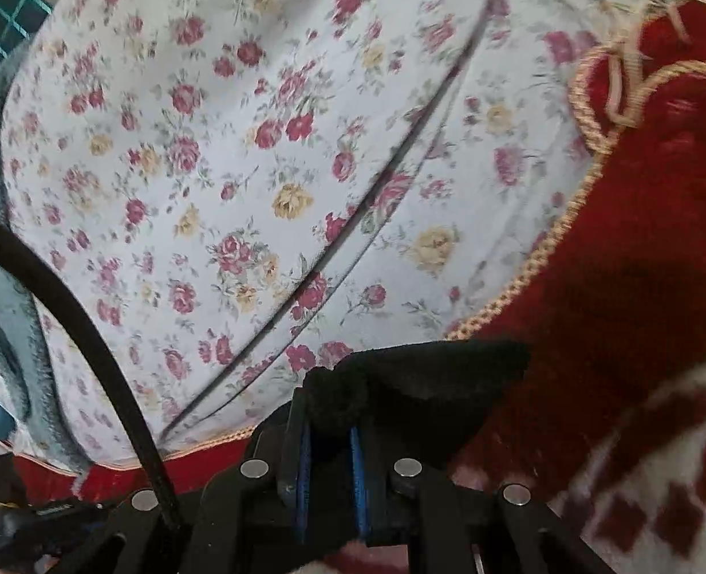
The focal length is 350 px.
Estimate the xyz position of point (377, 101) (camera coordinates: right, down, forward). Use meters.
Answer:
(0.017, -0.111, 0.191)

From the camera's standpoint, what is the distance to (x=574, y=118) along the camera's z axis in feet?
0.500

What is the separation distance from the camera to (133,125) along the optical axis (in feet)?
0.820

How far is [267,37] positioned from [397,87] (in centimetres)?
12.3

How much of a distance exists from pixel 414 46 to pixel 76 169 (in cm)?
33.5

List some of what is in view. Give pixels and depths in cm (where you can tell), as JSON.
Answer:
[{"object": "black cable", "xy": [50, 293]}, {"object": "black pants", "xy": [422, 379], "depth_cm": 11.0}]

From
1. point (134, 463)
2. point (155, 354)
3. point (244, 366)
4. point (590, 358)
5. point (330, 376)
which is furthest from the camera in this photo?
point (134, 463)

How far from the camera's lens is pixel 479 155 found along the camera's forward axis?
17.7 cm

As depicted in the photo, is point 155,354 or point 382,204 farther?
point 155,354

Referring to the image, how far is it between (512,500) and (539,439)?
0.106 metres

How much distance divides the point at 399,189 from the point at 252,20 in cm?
18.3

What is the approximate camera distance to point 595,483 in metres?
0.114

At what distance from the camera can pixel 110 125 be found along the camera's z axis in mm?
248

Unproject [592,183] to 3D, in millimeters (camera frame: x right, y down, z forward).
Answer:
(120, -53, 141)

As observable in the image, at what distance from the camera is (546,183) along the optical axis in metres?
0.171

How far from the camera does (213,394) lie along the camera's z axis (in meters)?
0.271

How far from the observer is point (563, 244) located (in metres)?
0.162

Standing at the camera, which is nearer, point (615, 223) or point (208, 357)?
point (615, 223)
